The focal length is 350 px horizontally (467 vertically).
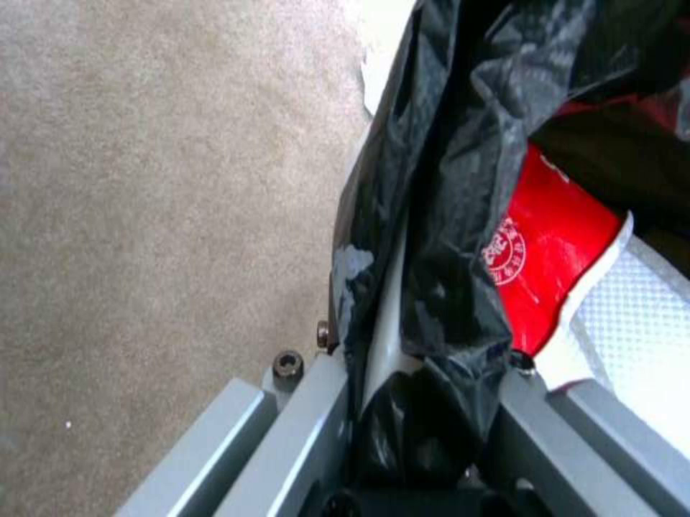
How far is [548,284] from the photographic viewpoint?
0.175m

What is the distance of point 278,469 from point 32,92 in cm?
43.7

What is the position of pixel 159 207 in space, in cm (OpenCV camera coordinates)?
(-20.3, -4.0, 38.4)

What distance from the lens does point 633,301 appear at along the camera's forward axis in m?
0.177

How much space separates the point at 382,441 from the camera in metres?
0.077

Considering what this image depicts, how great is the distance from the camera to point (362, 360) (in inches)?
3.38

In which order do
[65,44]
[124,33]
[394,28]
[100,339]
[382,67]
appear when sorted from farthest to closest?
[394,28], [382,67], [124,33], [65,44], [100,339]

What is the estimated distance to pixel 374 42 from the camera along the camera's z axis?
0.714m

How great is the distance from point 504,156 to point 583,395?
0.154 ft

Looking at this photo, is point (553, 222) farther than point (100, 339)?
No

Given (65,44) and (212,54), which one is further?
(212,54)

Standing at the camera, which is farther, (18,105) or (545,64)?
(18,105)

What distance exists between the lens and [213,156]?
43.8 cm

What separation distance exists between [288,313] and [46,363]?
0.234 metres

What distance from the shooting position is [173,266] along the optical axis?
0.375 meters

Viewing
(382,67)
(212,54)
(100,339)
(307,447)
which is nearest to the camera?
(307,447)

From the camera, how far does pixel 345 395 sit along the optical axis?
84 mm

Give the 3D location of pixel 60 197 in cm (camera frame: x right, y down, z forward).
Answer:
(-27.4, -4.2, 33.5)

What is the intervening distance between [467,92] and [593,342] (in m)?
0.159

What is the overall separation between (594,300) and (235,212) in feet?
1.218

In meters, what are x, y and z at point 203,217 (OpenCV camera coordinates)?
(-0.165, -0.034, 0.410)

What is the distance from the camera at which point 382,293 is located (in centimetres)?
8.1

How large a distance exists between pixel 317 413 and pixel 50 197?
0.381 m
